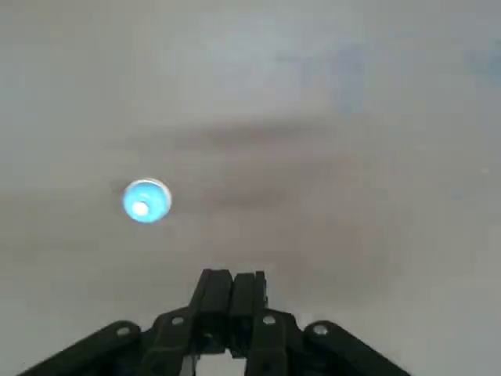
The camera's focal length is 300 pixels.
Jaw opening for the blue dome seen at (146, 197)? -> Somewhere near 6.4 cm.
